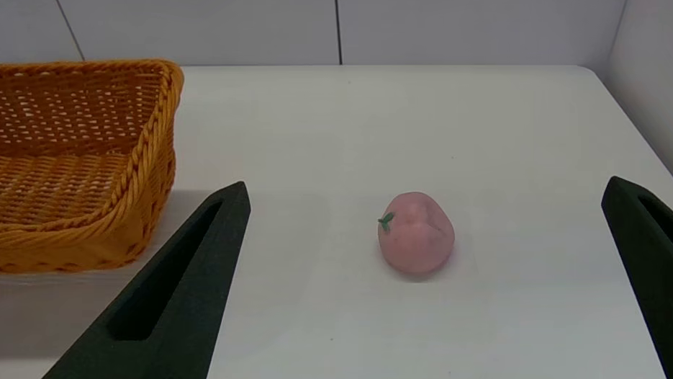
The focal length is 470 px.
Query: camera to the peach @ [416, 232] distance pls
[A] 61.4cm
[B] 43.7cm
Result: B
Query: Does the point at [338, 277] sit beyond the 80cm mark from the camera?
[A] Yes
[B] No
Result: B
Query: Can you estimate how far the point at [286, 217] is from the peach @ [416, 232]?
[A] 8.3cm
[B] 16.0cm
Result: B
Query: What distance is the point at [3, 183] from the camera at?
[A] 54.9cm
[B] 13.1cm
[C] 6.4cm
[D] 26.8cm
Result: A
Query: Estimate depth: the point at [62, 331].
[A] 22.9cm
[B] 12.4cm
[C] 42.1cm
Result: C
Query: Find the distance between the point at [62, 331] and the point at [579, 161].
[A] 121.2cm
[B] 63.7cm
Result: B
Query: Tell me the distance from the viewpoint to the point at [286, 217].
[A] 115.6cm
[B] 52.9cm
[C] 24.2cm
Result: B
